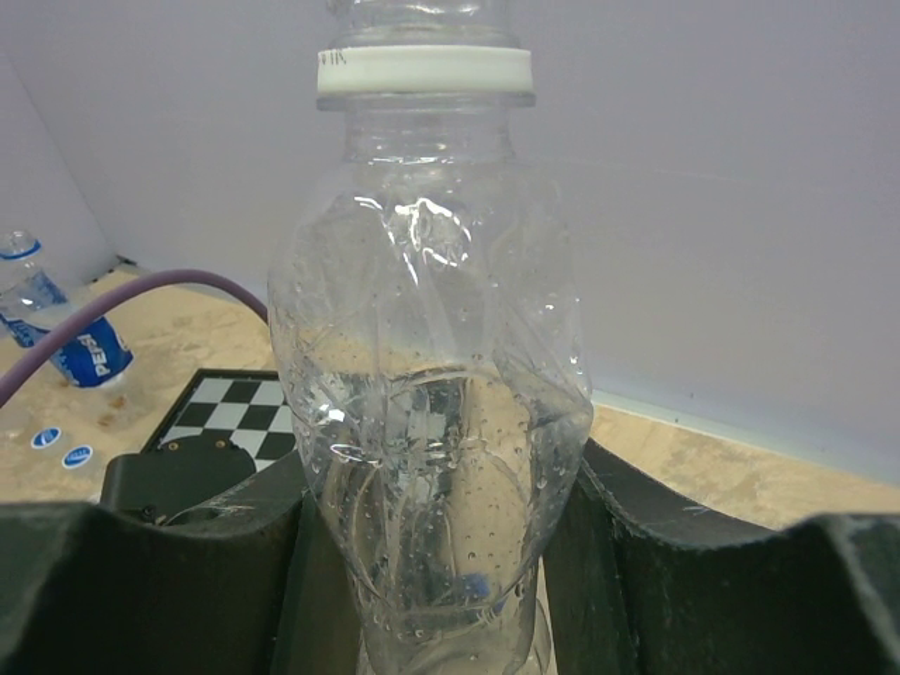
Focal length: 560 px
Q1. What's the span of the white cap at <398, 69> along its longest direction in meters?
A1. 0.033

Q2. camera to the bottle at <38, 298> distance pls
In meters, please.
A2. 0.592

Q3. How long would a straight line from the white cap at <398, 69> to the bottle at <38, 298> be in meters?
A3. 0.680

